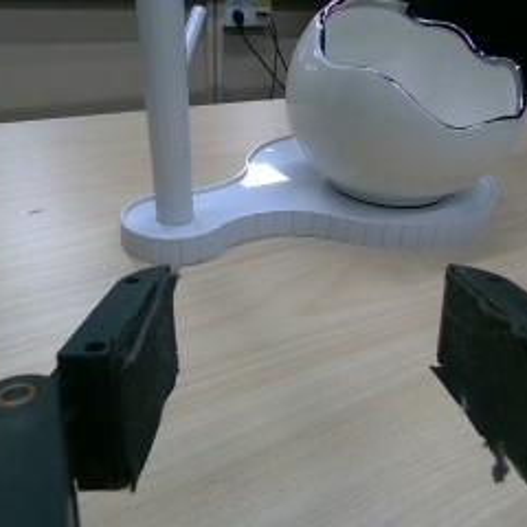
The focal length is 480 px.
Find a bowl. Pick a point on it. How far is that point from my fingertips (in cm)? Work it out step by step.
Where the fingertips would meet: pixel (313, 290), depth ≈ 11.2 cm
Bowl: pixel (407, 104), depth ≈ 21.9 cm
Forward = object depth - fingertip depth = 21.9 - 11.2 = 10.7 cm
Right of the fingertips ≈ 5.4 cm
Down from the fingertips ≈ -8.0 cm
Total distance = √(forward² + right² + down²) = √(10.7² + 5.4² + (-8.0)²) = 14.4 cm
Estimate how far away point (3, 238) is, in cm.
25.2
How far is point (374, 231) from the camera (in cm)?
26.1
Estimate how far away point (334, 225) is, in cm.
26.4
